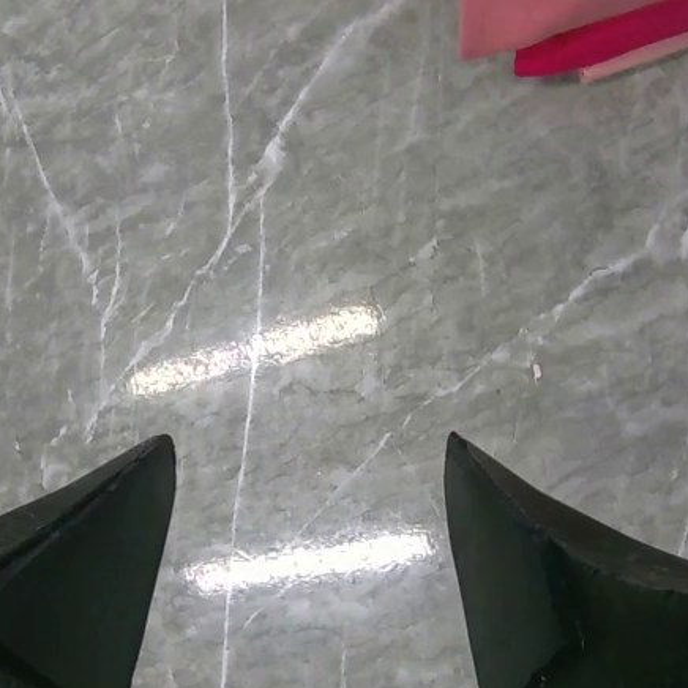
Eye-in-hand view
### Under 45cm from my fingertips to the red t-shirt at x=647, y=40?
Yes

